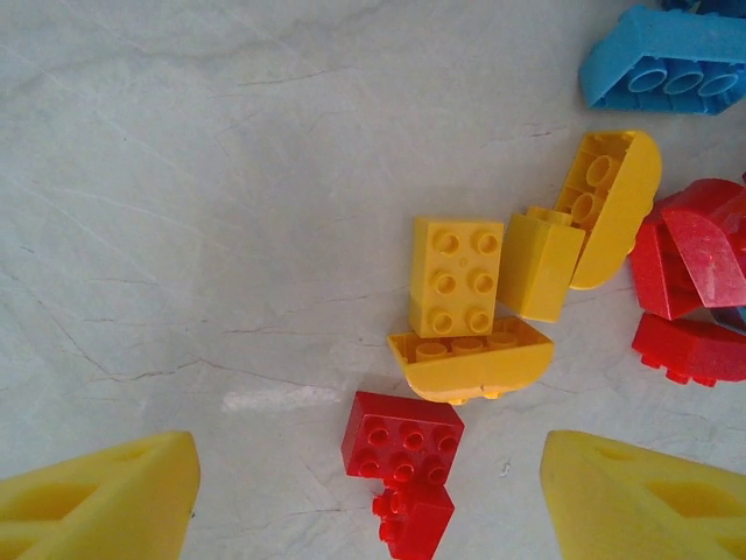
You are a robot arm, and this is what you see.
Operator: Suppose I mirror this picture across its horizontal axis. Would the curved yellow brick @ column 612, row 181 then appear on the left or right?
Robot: Right.
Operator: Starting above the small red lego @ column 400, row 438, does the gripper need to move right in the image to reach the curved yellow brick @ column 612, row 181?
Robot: Yes.
